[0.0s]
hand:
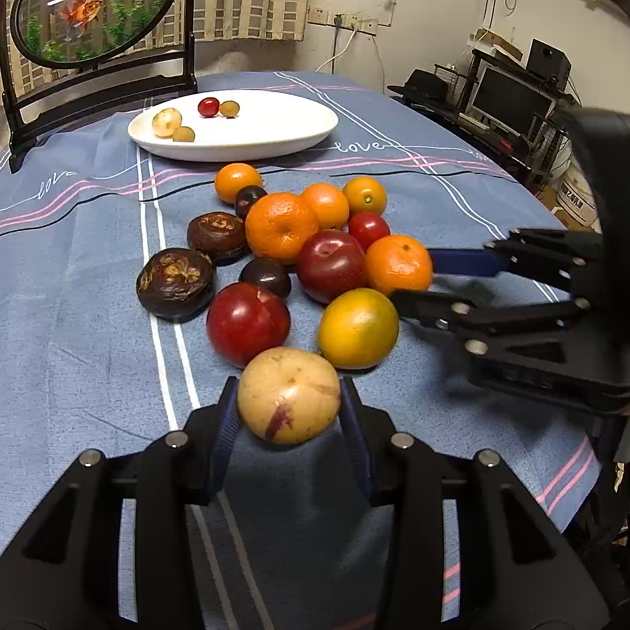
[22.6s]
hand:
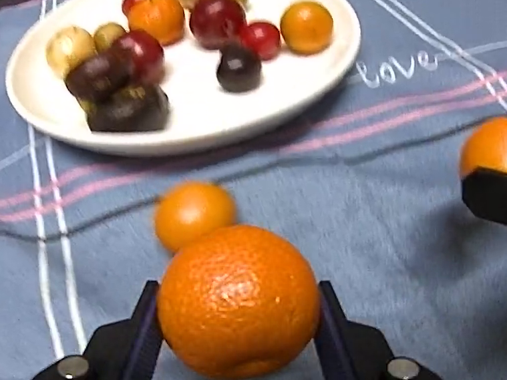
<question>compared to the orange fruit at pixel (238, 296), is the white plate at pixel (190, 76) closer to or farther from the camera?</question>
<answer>Farther</answer>
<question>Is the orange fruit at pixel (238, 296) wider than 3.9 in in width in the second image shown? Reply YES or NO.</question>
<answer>NO</answer>
